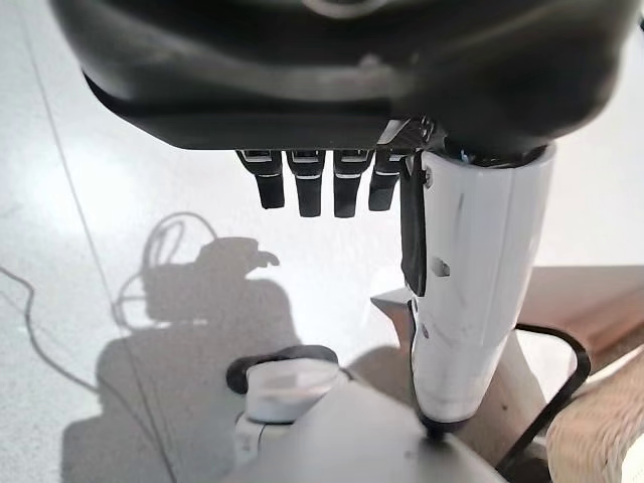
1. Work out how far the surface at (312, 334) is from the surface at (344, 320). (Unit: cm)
The real-world distance between the surface at (312, 334) and the surface at (344, 320) is approximately 6.5 centimetres.
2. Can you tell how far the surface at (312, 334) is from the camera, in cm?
The estimated depth of the surface at (312, 334) from the camera is 57.3 centimetres.
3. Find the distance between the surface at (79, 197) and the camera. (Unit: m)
The distance from the camera to the surface at (79, 197) is 0.517 metres.
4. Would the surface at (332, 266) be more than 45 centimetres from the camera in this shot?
yep
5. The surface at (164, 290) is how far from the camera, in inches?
The surface at (164, 290) has a depth from the camera of 20.5 inches.
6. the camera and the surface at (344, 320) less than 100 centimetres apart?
yep
